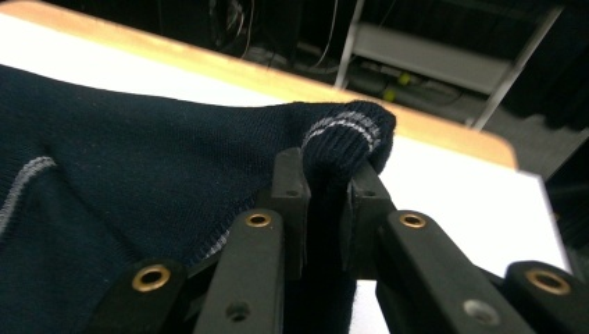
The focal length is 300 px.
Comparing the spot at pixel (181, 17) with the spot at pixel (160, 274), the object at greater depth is the spot at pixel (181, 17).
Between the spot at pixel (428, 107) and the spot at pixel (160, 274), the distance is 5.8 ft.
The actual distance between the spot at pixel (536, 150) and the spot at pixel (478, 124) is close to 1.2 ft.
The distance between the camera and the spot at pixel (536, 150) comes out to 4.8 ft.
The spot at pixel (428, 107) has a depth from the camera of 5.3 ft.
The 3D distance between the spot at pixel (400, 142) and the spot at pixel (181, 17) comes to 4.7 ft.
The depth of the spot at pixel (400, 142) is 1.0 ft.
